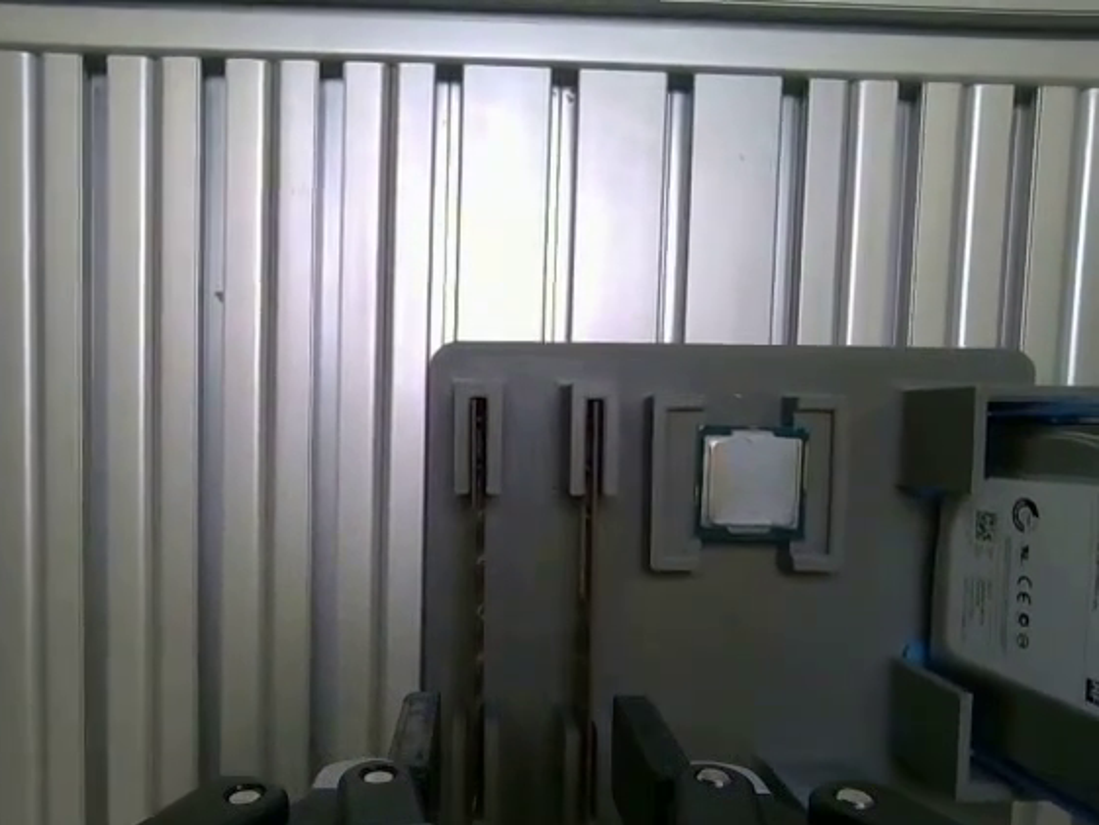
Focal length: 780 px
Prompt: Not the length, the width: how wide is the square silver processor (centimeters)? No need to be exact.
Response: roughly 3 cm

